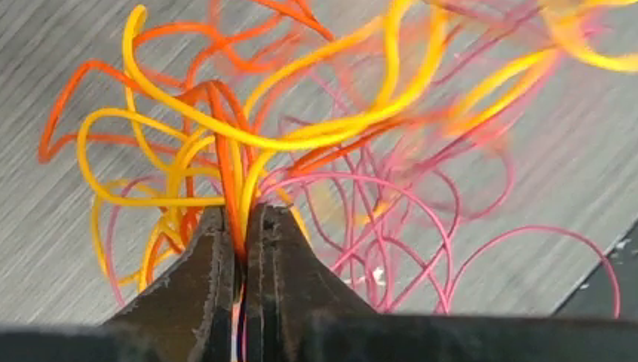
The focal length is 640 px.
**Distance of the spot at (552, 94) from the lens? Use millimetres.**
302

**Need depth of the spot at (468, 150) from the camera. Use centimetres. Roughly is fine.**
29

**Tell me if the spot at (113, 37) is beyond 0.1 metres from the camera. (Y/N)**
Y.

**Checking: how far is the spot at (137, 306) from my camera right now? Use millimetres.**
86

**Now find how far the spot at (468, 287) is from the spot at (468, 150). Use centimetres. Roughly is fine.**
7

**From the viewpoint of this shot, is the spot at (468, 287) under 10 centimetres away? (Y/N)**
N.

